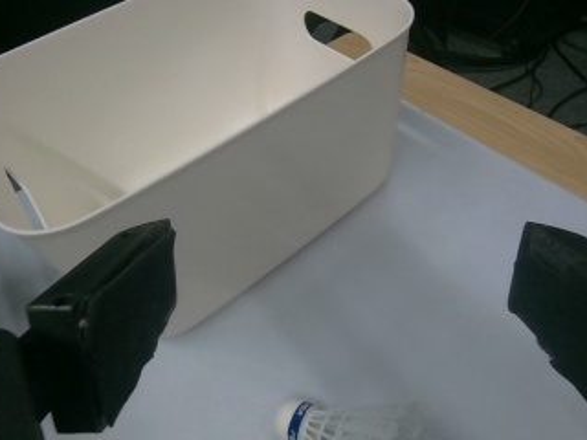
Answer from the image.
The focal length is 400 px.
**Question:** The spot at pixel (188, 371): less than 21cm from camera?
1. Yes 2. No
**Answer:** 2

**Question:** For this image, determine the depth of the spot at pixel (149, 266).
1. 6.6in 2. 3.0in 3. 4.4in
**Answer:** 2

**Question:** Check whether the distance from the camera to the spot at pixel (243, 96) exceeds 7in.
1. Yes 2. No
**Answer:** 1

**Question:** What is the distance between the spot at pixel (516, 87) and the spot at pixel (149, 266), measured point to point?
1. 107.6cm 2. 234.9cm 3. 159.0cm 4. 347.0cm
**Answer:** 3

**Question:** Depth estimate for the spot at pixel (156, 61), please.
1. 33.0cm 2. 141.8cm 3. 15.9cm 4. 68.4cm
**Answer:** 1

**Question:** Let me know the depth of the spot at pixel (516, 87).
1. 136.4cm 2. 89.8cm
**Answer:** 1

